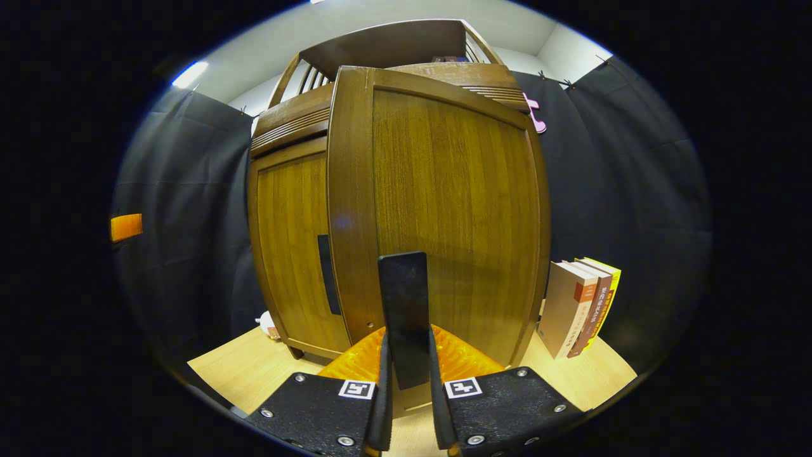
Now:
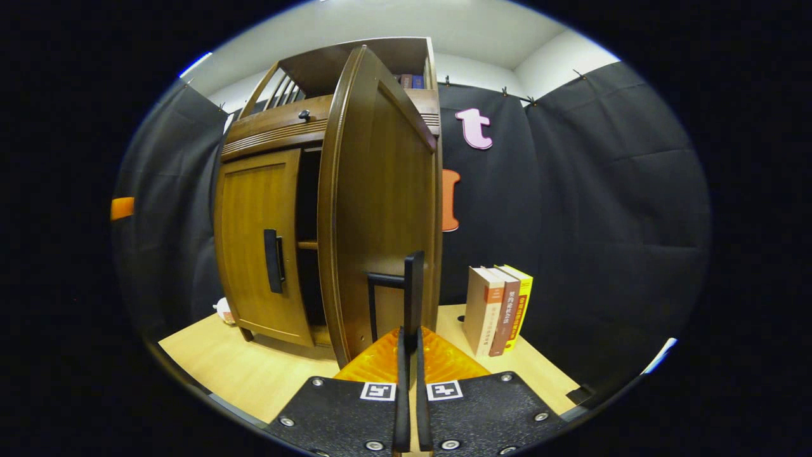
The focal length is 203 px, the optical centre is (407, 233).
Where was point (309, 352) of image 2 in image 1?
hidden
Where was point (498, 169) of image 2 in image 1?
[556, 155]
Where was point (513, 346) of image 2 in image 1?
[590, 345]
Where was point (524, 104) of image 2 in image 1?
[563, 87]
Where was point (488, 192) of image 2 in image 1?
[551, 178]
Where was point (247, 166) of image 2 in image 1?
[286, 155]
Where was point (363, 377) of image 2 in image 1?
on the gripper
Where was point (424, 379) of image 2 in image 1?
on the gripper
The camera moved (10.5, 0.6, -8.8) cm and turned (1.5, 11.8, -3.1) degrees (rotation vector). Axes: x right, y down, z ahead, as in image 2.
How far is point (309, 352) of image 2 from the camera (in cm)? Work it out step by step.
Match in image 1: hidden, so can't triangulate
Depth ≈ 48.6 cm
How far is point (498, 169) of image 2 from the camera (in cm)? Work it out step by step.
Match in image 1: (556, 155)
Lens distortion: too large to triangulate
Depth ≈ 95.3 cm
